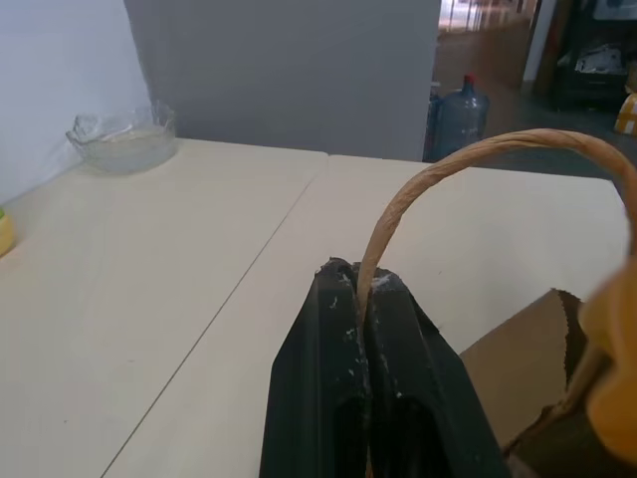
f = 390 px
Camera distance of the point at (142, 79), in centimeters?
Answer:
76.5 cm
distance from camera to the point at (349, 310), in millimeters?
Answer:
70 mm
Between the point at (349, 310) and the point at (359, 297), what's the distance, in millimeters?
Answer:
6 mm
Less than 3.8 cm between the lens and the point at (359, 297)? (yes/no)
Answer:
no
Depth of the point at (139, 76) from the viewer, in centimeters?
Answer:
75.8 cm
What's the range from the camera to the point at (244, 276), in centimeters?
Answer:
39.9 cm
